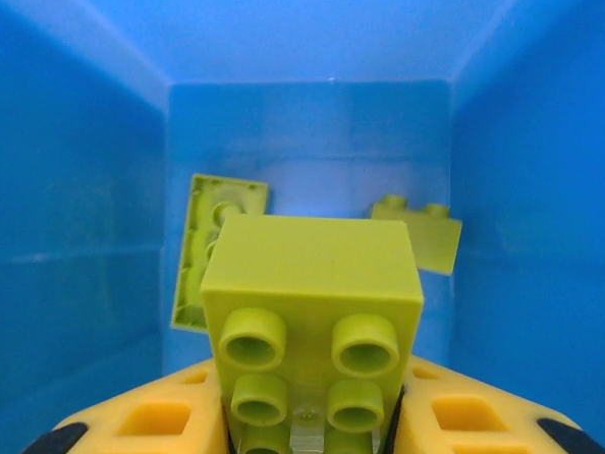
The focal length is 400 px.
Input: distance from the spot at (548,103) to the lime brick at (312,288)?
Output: Around 85 mm.
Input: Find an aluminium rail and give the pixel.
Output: Not in this picture.
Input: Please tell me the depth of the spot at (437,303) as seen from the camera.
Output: Around 170 mm.
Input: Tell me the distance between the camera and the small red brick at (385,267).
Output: Small red brick not found.
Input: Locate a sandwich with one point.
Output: Not in the image.
